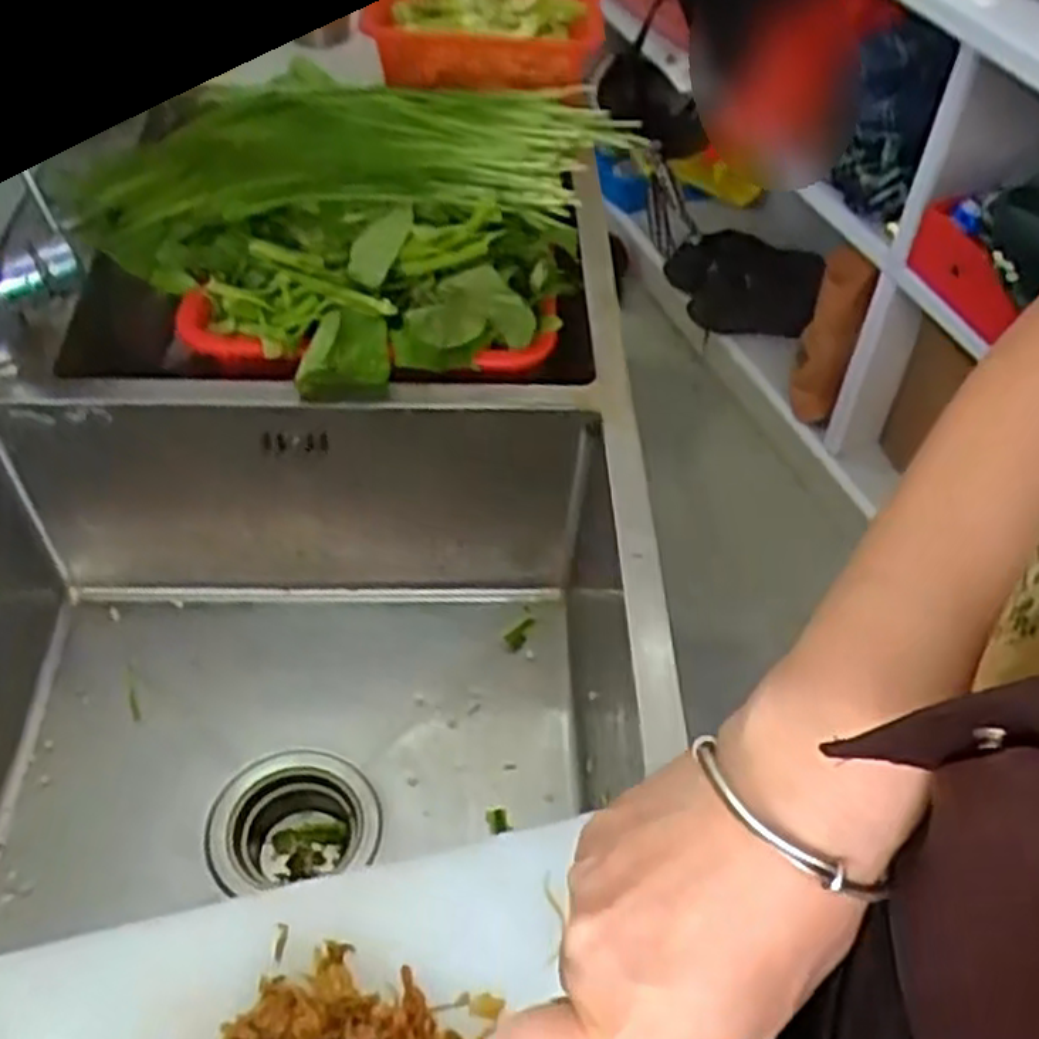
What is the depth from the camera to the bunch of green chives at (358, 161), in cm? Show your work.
Edges: (72, 198), (633, 125)
Real size parallel to the image plane ≈ 35.8 cm
Apparent size = √((633 - 72)² + (198 - 125)²) = 566 px
Focal length ≈ 1020 px
Depth = focal length × real size / apparent size = 1020 × 35.8 / 566 = 64.5 cm
